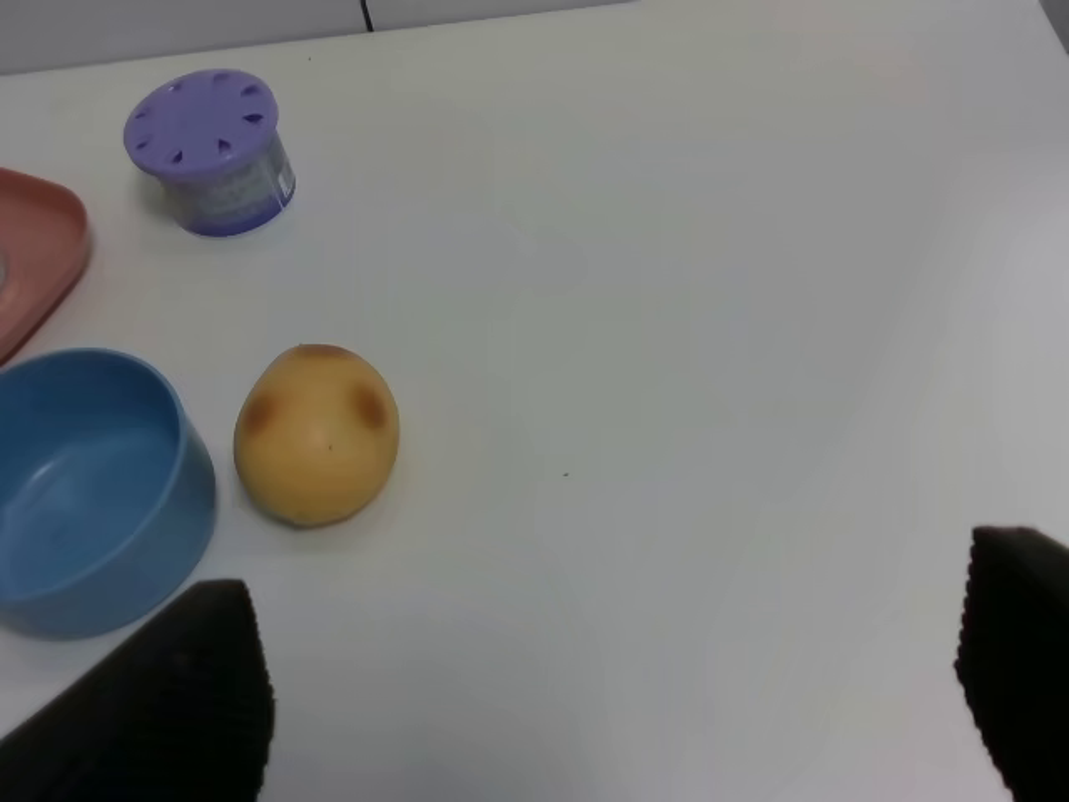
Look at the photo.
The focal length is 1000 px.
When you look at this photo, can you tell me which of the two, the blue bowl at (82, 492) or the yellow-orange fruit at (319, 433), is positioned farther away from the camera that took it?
The blue bowl is more distant.
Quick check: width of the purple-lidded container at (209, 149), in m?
About 0.068 m, judging by the image.
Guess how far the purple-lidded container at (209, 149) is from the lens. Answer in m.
About 0.493 m.
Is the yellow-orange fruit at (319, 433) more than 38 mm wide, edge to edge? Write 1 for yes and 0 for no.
1
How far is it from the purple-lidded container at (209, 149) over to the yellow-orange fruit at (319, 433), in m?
About 0.190 m apart.
